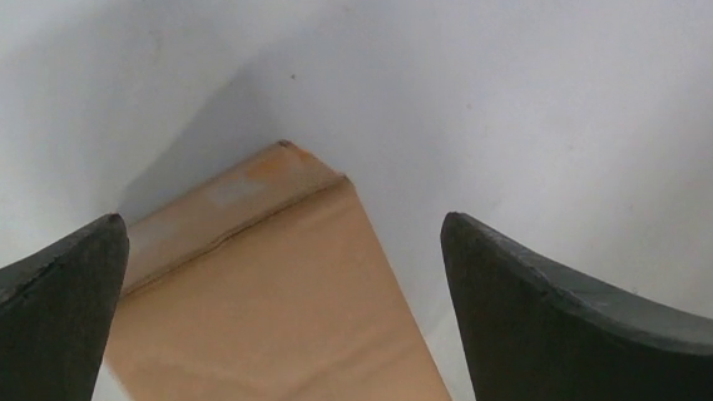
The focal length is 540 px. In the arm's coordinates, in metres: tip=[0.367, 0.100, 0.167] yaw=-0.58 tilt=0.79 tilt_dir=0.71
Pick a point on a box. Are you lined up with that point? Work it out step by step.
Box: pixel (271, 360)
Where the gripper would land if lowered vertically: (209, 157)
Gap right in the image ≈ 0.012 m
Gap up in the image ≈ -0.073 m
Image right, in the arm's axes = (cos(yaw), sin(yaw)) = (cos(-0.58), sin(-0.58)) = (0.836, -0.548)
Image up, in the arm's axes = (-sin(yaw), cos(yaw)) = (0.548, 0.836)
Move = gap right × image right + gap up × image up = 0.012 × (0.836, -0.548) + (-0.073) × (0.548, 0.836) = (-0.030, -0.068) m
New position = tip + move = (0.367, 0.100) + (-0.030, -0.068) = (0.337, 0.032) m
Distance to move = √((-0.030)² + (-0.068)²) = 0.074 m
Lined up (within 0.02 m)? 0.074 ≥ 0.02, so no
